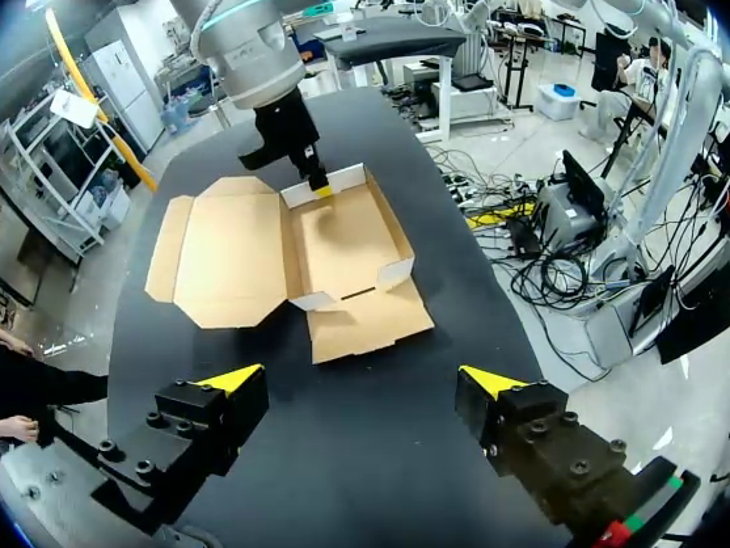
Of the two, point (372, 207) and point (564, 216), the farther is point (564, 216).
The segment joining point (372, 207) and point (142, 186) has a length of 321.7 cm.
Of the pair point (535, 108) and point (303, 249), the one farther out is point (535, 108).
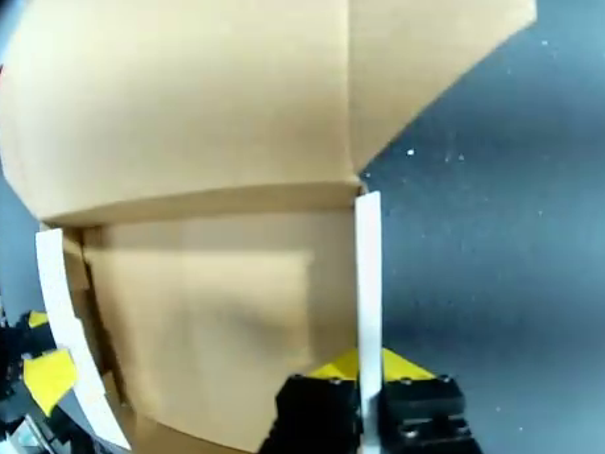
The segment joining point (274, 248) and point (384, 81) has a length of 8.1 cm.
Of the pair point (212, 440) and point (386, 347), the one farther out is point (212, 440).
